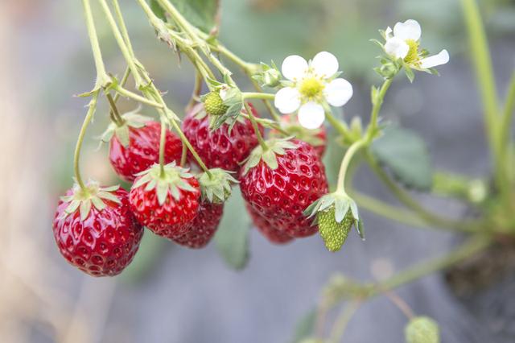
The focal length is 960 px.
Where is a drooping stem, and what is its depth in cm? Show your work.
Position in the image: (417, 205)
Opposite edges: (364, 154), (475, 231)
Size in the image = sqrt((475 - 364)^2 + (231 - 154)^2) = 135 px
Actual size: about 6.1 cm
Depth = focal length * actual size / size in the image = 960 * 6.1 / 135 = 43.4 cm
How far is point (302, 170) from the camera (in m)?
0.33
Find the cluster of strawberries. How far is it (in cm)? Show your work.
Position in the image: (188, 195)
Opposite edges: (53, 224), (321, 154)
Size in the image = sqrt((321 - 53)^2 + (224 - 154)^2) = 277 px
Actual size: about 9.6 cm
Depth = focal length * actual size / size in the image = 960 * 9.6 / 277 = 33.3 cm
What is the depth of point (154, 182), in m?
0.32
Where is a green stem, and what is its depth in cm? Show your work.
Position in the image: (431, 265)
Opposite edges: (368, 294), (489, 241)
Size in the image = sqrt((489 - 368)^2 + (294 - 241)^2) = 132 px
Actual size: about 6.3 cm
Depth = focal length * actual size / size in the image = 960 * 6.3 / 132 = 45.8 cm
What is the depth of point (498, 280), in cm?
46.4
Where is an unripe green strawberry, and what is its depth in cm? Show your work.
Position in the image: (334, 228)
Opposite edges: (331, 206), (336, 250)
Size in the image = sqrt((336 - 331)^2 + (250 - 206)^2) = 44 px
Actual size: about 1.5 cm
Depth = focal length * actual size / size in the image = 960 * 1.5 / 44 = 32.7 cm
